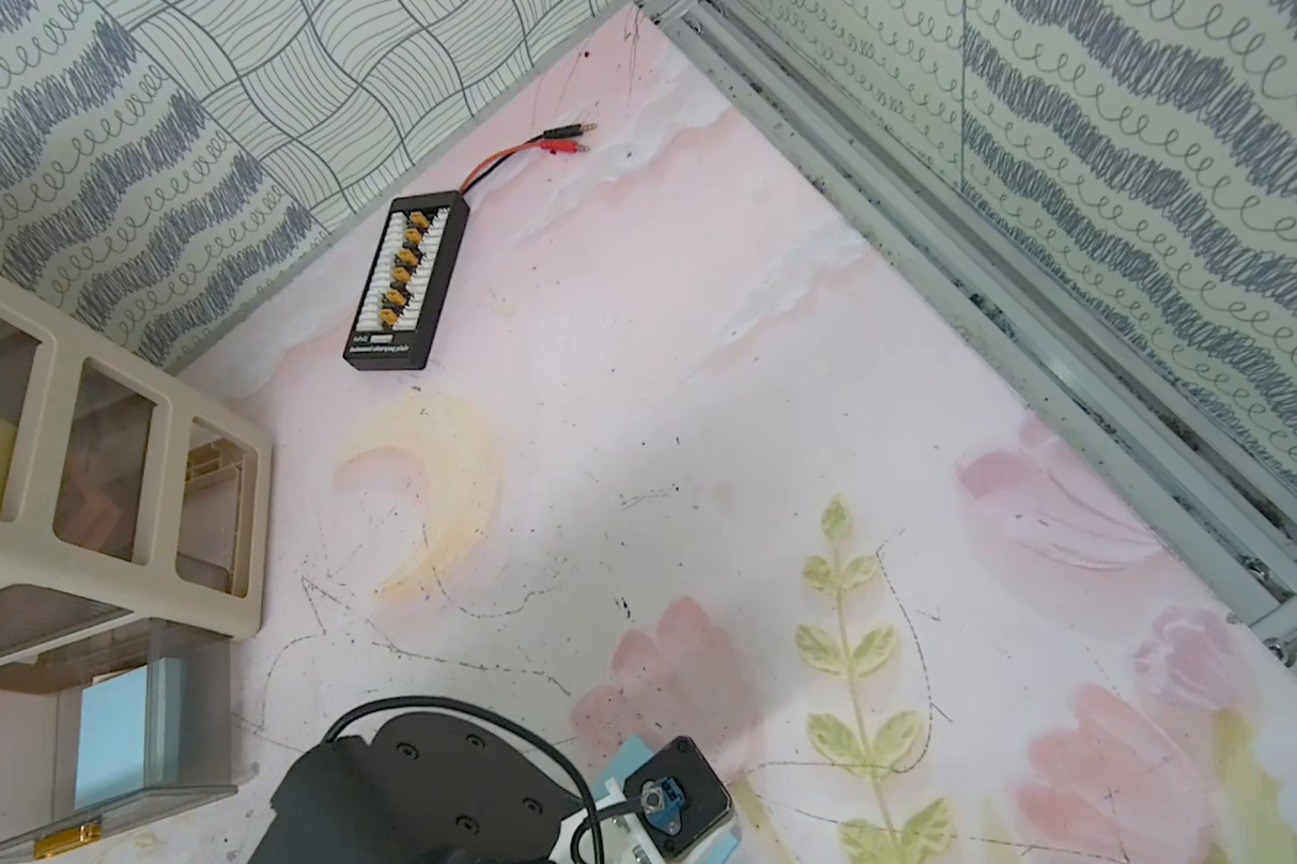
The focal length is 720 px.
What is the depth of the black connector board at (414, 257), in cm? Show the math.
Actual span: about 14.6 cm
Opposite edges: (381, 369), (433, 194)
Apparent span = sqrt((433 - 381)^2 + (369 - 194)^2) = 183 px
Distance = focal length * actual span / apparent span = 720 * 14.6 / 183 = 57.4 cm
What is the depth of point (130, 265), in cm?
60.1
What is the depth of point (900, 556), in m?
0.387
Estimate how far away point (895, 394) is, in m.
0.417
